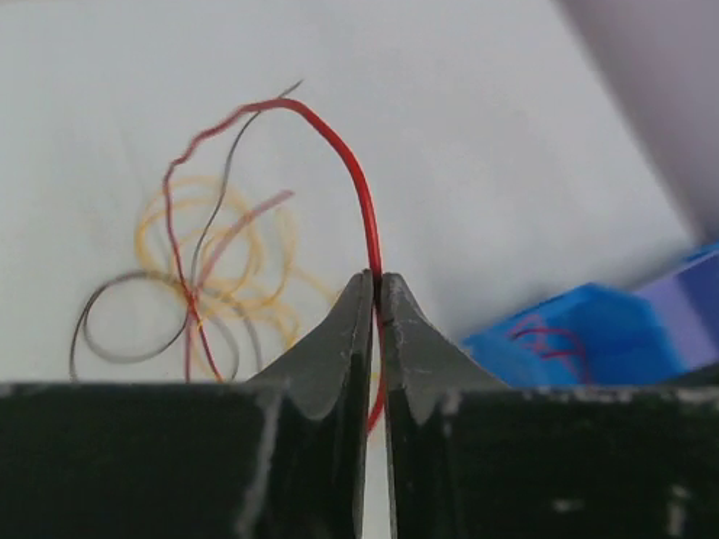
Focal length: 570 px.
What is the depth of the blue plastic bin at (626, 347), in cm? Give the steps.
Physical size ≈ 17.7 cm
Opposite edges: (468, 337), (665, 333)
Size in the image = √((665 − 468)² + (337 − 333)²) = 197 px
Distance from the camera = focal length × physical size / size in the image = 570 × 17.7 / 197 = 51.2 cm
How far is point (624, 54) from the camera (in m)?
0.84
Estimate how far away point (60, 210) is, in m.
0.47
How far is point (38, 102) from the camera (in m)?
0.50
